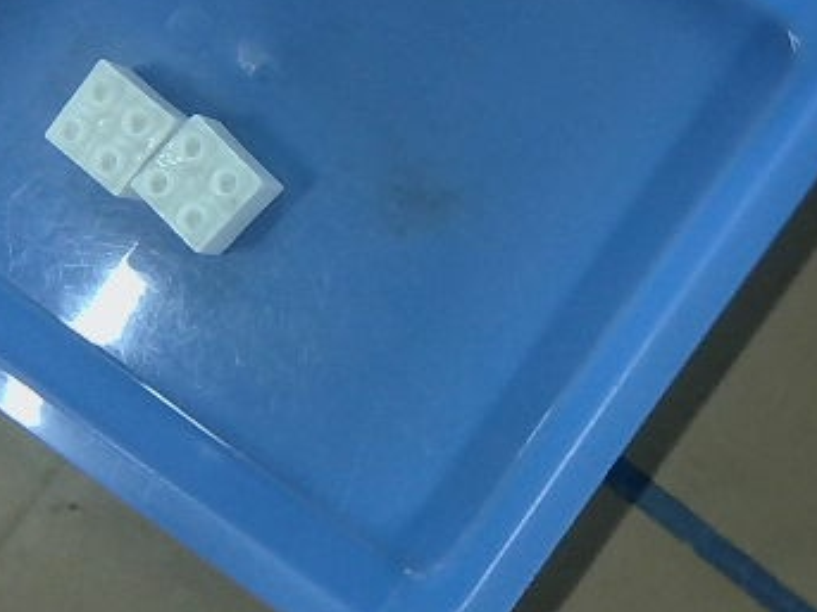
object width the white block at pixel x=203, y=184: 1.4 inches
